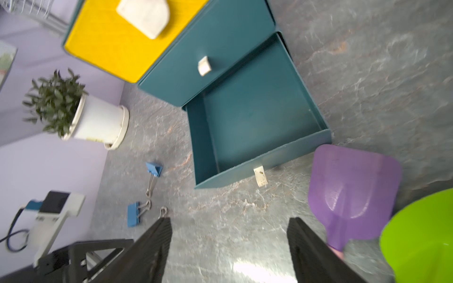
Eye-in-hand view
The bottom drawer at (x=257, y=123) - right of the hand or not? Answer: yes
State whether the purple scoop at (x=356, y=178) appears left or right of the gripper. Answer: right
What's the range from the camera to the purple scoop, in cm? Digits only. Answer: 16.6
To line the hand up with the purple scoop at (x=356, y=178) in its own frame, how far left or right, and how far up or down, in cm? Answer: right by 13.3, then down by 2.2
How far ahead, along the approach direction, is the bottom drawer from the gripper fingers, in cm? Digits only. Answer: 18.5
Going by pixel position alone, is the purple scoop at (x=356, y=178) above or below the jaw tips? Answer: above
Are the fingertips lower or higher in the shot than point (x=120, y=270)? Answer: higher
